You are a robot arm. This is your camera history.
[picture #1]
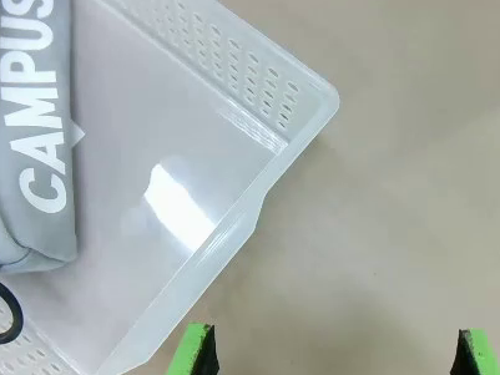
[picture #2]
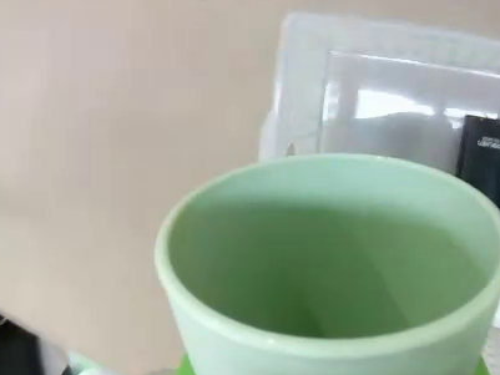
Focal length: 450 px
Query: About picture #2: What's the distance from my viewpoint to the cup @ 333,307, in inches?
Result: roughly 5.4 in
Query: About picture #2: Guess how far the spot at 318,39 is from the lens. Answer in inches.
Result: roughly 12.7 in
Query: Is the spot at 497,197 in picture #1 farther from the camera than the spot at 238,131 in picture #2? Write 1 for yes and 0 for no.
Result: 0
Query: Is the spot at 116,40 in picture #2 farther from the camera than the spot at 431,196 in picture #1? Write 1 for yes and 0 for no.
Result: 1
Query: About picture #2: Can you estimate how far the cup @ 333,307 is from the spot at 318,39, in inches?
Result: roughly 9.4 in
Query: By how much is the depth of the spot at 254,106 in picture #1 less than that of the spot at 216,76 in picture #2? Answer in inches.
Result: 5.0 in
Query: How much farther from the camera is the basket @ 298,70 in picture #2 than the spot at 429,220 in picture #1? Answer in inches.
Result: 3.8 in
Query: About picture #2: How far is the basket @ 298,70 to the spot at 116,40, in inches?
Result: roughly 7.7 in
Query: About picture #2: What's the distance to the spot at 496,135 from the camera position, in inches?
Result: roughly 8.8 in
